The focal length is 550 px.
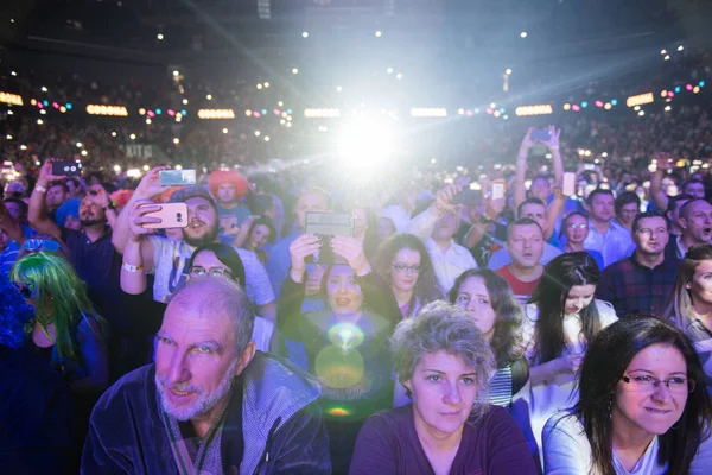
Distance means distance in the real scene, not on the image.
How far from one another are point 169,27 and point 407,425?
32911 mm

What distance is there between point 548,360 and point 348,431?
1.16 metres

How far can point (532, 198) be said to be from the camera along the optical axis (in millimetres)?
5344

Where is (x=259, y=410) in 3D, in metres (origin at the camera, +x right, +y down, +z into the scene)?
(-0.30, 0.54, 1.73)

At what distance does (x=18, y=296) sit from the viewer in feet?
7.78

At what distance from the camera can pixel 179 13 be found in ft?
96.7

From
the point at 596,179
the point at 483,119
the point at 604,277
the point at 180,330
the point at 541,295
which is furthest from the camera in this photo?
the point at 483,119

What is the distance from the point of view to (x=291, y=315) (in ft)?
10.6

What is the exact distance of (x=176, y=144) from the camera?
27.8 m

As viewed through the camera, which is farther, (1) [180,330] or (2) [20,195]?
(2) [20,195]

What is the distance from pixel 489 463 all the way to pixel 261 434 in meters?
0.82

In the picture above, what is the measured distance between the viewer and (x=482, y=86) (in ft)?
103

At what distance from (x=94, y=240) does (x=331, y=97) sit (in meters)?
25.2

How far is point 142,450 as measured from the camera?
1.70m

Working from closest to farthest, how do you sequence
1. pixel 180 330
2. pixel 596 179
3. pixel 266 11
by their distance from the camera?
pixel 180 330, pixel 596 179, pixel 266 11

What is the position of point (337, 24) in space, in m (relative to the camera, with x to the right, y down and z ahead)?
(-0.97, -11.27, 29.11)

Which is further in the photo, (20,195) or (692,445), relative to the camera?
(20,195)

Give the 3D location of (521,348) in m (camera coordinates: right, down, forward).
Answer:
(0.82, 0.55, 2.73)

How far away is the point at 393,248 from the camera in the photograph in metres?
3.58

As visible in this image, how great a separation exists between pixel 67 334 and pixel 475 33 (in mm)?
31995

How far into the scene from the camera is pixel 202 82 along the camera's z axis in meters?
29.9

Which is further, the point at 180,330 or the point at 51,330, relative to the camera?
the point at 51,330

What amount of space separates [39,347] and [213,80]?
1206 inches
